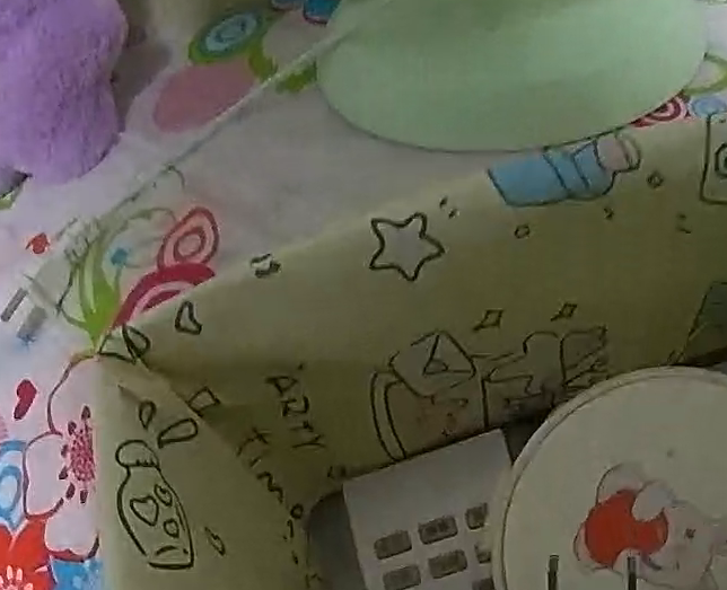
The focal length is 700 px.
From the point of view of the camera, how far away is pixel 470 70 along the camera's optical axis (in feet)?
0.886

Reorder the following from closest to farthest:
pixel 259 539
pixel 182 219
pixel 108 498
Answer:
pixel 108 498 < pixel 259 539 < pixel 182 219

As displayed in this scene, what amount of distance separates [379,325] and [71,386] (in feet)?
0.583

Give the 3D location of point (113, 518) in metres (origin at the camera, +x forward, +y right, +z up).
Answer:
(0.109, -0.044, -0.034)

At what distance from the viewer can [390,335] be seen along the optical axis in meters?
0.135

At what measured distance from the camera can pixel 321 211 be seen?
26.9cm

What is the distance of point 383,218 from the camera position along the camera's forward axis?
124 millimetres

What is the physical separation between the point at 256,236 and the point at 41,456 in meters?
0.118

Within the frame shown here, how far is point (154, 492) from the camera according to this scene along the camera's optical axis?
0.388 ft

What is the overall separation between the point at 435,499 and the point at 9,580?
175mm

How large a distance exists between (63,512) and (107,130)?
19.0 centimetres

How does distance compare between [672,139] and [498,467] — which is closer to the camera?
[672,139]

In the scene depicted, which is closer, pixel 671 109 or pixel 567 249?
pixel 567 249

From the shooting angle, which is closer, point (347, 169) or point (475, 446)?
point (475, 446)

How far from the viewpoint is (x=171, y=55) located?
1.238 feet

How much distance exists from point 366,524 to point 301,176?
0.524ft

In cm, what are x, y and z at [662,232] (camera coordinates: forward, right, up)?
(13.0, 5.9, 1.4)

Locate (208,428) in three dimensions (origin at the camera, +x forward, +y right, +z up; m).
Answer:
(0.142, -0.033, -0.026)

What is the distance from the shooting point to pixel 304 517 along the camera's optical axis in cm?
17.7

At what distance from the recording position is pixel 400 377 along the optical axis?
0.475ft

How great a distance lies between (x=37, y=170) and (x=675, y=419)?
32.6 centimetres

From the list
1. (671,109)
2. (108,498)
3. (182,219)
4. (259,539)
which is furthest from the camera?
(182,219)

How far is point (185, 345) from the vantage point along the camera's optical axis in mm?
130
